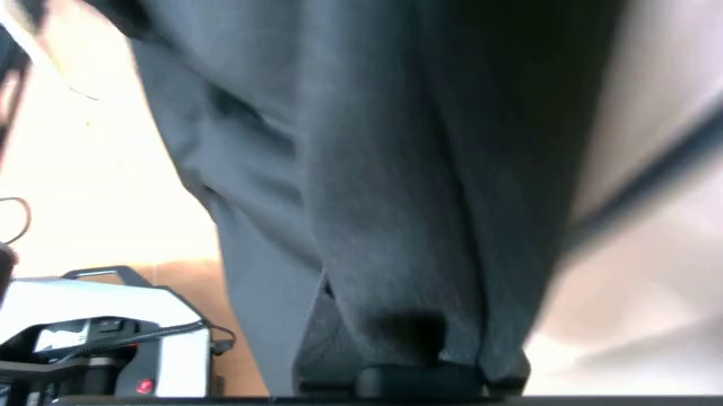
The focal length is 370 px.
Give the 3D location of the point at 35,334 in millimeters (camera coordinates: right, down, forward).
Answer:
(-738, 301, 818)

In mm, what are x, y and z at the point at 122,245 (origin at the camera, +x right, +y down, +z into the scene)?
(-829, 149, 1265)

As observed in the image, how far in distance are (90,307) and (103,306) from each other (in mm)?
25

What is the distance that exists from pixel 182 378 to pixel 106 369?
0.575 feet

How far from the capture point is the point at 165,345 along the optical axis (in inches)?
33.63

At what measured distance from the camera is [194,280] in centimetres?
125.2

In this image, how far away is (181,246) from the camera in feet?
4.282

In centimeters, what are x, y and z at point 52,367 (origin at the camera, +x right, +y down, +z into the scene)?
(-64.9, 34.9, 75.9)

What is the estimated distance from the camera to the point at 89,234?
4.153ft

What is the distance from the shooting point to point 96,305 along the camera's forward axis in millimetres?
855

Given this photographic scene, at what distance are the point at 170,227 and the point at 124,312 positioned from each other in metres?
0.513

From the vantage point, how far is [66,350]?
0.821 m

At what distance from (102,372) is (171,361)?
0.150m

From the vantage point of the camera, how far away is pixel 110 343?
84.2 centimetres

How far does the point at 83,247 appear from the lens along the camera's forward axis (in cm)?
123.8

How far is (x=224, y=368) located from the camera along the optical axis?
1.053 m

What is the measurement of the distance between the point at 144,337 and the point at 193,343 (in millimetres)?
119
